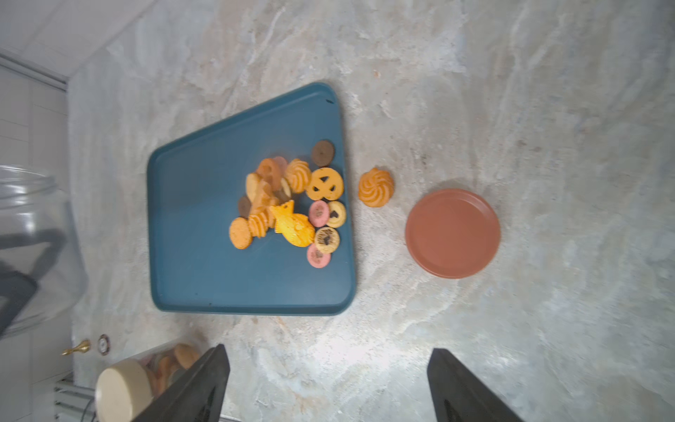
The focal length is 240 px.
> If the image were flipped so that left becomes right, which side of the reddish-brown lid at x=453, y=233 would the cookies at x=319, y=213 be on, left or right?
right
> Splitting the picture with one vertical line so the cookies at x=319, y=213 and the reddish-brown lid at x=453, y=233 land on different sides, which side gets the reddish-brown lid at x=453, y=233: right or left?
right
